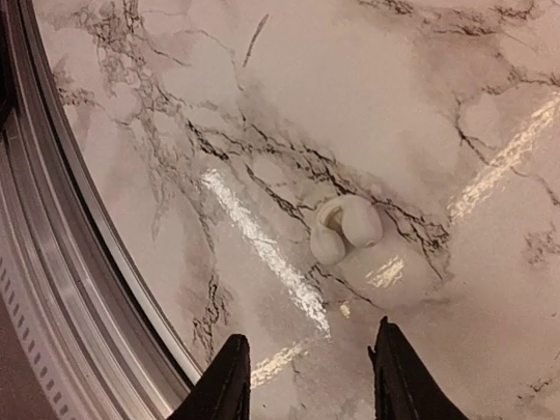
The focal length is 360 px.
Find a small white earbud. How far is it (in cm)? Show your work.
Position in the image: (348, 217)
Edge pixels: (310, 242), (376, 210)
Span in the image = sqrt((376 - 310)**2 + (242 - 210)**2) = 73 px
Physical span ~ 2.8 cm
Distance from the camera = focal length * physical span / span in the image = 360 * 2.8 / 73 = 13.8 cm
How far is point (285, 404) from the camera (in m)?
0.13
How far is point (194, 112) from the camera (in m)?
0.17
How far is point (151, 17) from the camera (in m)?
0.19
